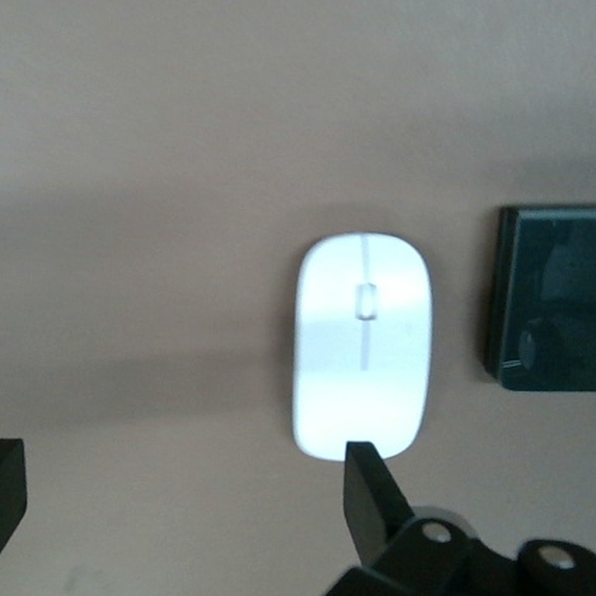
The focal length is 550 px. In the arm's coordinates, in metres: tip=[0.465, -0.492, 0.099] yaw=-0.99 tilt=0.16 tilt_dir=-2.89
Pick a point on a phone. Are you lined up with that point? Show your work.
Phone: at (579, 296)
Spot straight below the gripper: (208, 344)
Offset right in the image ≈ 0.163 m
Offset up in the image ≈ 0.028 m
Image right, in the arm's axes = (cos(yaw), sin(yaw)) = (cos(-0.99), sin(-0.99)) = (0.549, -0.836)
Image up, in the arm's axes = (-sin(yaw), cos(yaw)) = (0.836, 0.549)
Move = offset right × image right + offset up × image up = 0.163 × (0.549, -0.836) + 0.028 × (0.836, 0.549) = (0.113, -0.121) m
Target = tip + move = (0.465, -0.492) + (0.113, -0.121) = (0.578, -0.613) m
Distance to move = √(0.113² + (-0.121)²) = 0.166 m
Lined up (within 0.02 m)? 0.166 ≥ 0.02, so no
